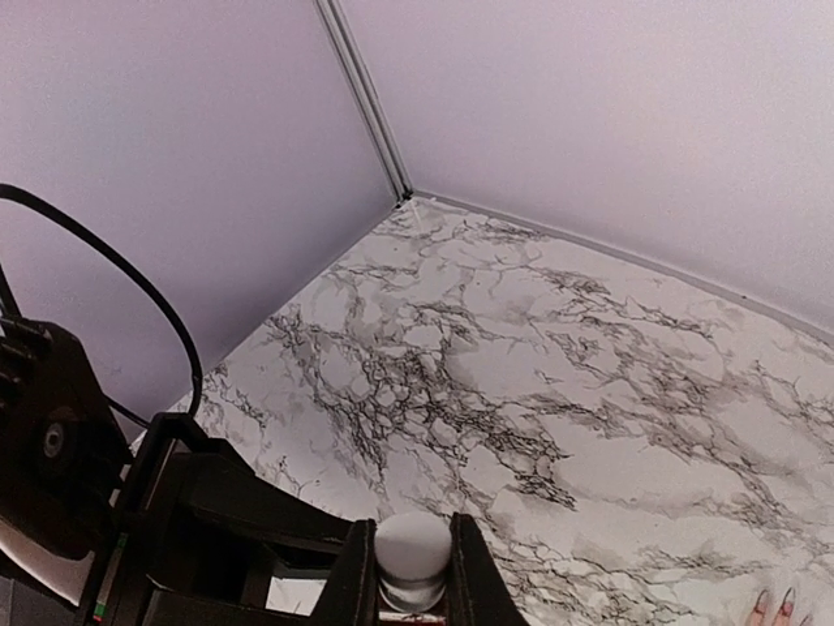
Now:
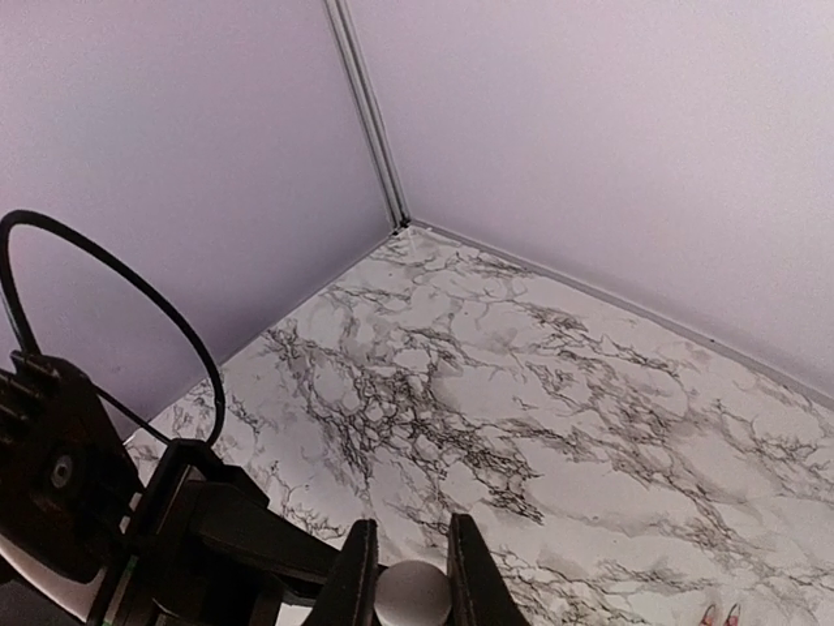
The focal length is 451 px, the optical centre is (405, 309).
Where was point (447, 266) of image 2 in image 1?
[455, 236]
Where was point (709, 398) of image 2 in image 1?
[747, 359]
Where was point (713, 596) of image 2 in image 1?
[765, 580]
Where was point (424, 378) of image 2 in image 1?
[437, 356]
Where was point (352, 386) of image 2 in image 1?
[360, 370]
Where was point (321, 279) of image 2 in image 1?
[323, 260]
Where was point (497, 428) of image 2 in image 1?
[519, 406]
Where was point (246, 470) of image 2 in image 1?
[253, 466]
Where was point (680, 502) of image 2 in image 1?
[725, 477]
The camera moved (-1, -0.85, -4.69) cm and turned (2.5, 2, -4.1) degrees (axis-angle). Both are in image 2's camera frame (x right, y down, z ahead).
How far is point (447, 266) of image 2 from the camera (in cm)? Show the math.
In image 1: (455, 236)
Lens distortion: small
With the camera's turn undone = (455, 236) rotated by (-2.5, -2, 4.1) degrees = (443, 259)
Disparity in y = 259 - 266 = -7 px, too small to triangulate
Estimated depth ~ 76.6 cm
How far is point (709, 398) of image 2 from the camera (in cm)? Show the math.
In image 1: (747, 359)
Lens distortion: too large to triangulate
Estimated depth ~ 45.1 cm
